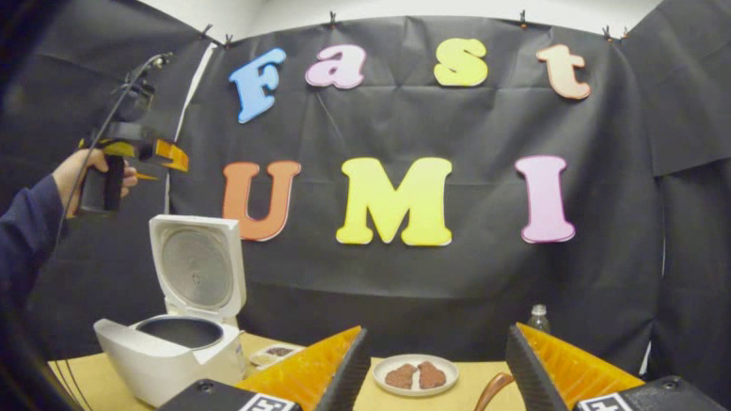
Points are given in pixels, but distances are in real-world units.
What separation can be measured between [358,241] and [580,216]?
2.282 ft

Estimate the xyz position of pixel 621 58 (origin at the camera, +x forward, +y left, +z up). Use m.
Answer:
(0.741, -0.964, 0.703)

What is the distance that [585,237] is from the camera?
746 millimetres

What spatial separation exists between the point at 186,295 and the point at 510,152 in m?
0.99

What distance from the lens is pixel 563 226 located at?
74.3cm

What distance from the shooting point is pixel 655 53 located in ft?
1.80

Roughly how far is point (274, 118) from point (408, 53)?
1.838 ft

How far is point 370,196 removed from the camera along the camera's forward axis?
3.103 feet

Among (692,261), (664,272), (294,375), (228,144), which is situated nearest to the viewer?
(294,375)

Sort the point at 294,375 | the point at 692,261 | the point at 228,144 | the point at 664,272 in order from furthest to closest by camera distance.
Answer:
the point at 228,144, the point at 664,272, the point at 692,261, the point at 294,375

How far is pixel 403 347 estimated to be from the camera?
826 mm

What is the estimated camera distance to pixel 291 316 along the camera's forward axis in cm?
91.6

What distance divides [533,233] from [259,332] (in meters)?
0.97

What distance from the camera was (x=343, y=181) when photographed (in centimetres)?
97.3

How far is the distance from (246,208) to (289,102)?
1.497ft

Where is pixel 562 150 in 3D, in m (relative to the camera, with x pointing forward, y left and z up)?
(0.791, -0.604, 0.207)

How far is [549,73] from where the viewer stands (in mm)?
839

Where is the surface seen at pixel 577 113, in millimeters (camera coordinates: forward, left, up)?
(792, -689, 368)

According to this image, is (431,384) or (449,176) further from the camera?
(449,176)

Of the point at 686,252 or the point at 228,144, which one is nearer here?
the point at 686,252

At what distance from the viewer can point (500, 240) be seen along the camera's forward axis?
80.7cm

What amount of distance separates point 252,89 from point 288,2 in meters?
0.69

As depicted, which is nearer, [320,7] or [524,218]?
[524,218]
